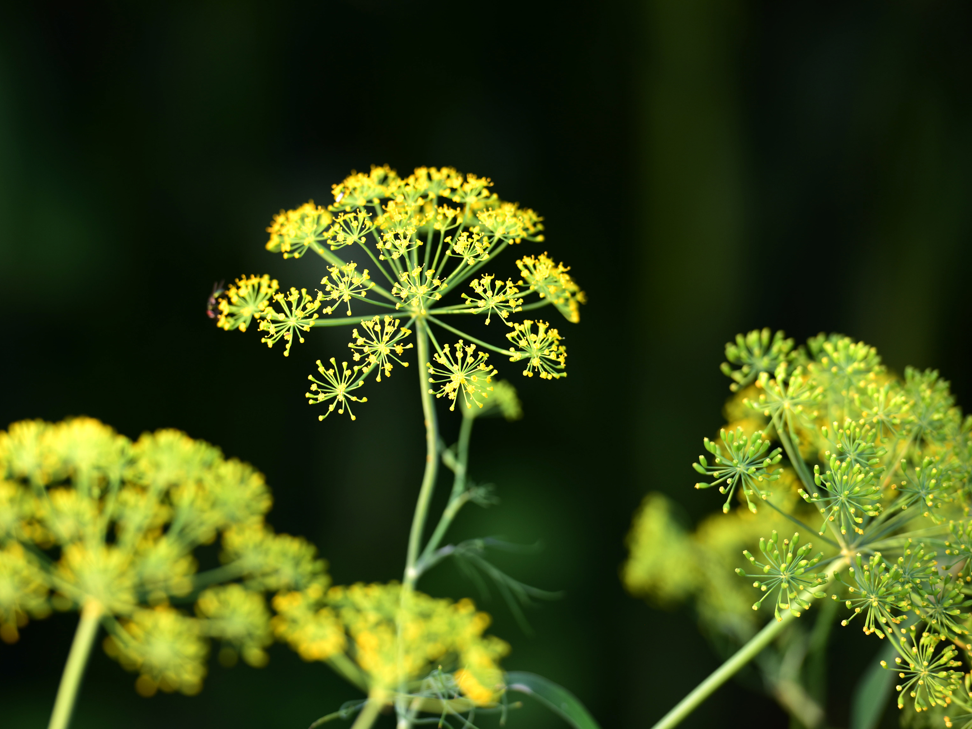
Hey, how wide's the flower stem located at x=428, y=461 in cm? Answer: 0.3cm
Tell me how far into the scene the flower stem located at x=428, y=461 sits, measured from the camera. (in cm) Answer: About 19.3cm.
